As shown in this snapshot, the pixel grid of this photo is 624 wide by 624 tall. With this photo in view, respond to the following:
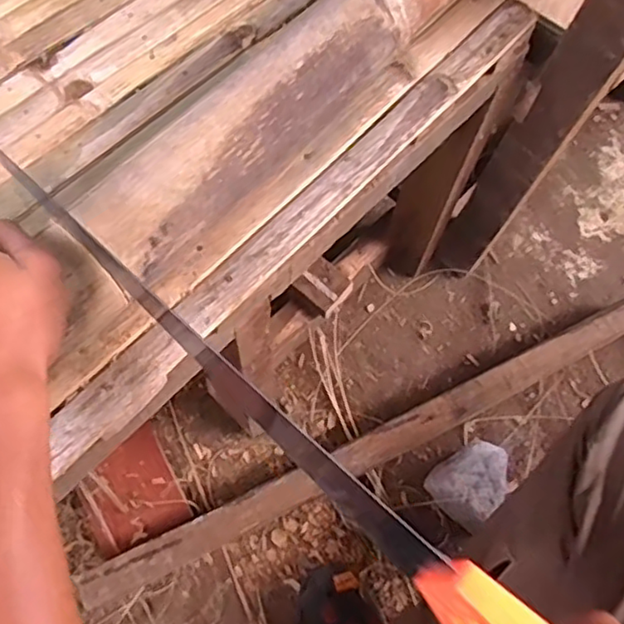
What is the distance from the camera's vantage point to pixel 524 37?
552mm

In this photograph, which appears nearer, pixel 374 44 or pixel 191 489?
pixel 374 44

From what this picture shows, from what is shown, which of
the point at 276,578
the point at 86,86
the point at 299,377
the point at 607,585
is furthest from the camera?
the point at 299,377

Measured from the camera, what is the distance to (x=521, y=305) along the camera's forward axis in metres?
0.924

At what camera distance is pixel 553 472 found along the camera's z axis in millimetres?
623

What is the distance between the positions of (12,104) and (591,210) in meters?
0.839

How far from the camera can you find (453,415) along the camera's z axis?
797 mm

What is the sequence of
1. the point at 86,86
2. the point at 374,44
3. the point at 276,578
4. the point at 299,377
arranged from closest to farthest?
1. the point at 374,44
2. the point at 86,86
3. the point at 276,578
4. the point at 299,377

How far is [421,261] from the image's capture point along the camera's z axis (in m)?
0.886

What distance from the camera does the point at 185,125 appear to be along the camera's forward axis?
38.8 centimetres

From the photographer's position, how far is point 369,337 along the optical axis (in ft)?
2.947

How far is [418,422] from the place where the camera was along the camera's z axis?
0.787 meters

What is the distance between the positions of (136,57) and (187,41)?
44 mm

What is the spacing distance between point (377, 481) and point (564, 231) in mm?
484

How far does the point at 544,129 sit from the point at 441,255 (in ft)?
0.958

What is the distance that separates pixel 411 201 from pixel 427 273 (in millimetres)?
151

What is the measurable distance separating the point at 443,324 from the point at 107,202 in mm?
634

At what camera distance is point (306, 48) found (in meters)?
0.417

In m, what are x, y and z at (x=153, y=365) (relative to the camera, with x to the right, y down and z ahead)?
(-0.098, 0.033, 0.396)

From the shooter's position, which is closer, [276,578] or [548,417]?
[276,578]

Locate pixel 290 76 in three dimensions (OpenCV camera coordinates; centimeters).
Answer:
(-1.4, -15.1, 40.9)

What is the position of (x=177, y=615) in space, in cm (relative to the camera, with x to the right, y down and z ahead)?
(-15.6, 35.4, 74.3)

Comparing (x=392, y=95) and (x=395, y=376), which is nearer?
(x=392, y=95)
